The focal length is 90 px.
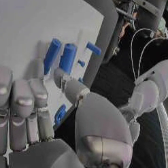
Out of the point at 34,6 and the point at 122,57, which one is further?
the point at 122,57

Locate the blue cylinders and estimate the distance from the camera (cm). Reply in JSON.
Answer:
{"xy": [52, 56], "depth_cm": 12.1}

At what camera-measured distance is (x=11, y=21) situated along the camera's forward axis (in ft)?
0.204

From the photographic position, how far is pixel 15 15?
0.062m

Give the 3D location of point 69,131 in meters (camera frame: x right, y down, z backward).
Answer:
(-0.145, 0.405, -0.924)

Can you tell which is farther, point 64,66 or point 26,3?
point 64,66

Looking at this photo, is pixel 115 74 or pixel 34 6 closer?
pixel 34 6

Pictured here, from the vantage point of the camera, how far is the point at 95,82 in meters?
1.809

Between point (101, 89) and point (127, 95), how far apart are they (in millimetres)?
764

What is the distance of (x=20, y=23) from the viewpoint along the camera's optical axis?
0.235ft

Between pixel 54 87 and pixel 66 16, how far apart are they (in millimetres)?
128

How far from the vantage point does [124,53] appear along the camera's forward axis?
2885mm

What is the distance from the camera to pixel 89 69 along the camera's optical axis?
46.4cm

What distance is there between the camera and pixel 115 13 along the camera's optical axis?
1.481 ft

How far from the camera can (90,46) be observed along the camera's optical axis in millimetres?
244

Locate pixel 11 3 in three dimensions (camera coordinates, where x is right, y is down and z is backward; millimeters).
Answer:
(-62, -63, -53)

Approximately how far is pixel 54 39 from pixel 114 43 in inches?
62.42

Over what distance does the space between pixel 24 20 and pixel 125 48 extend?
10.470 ft
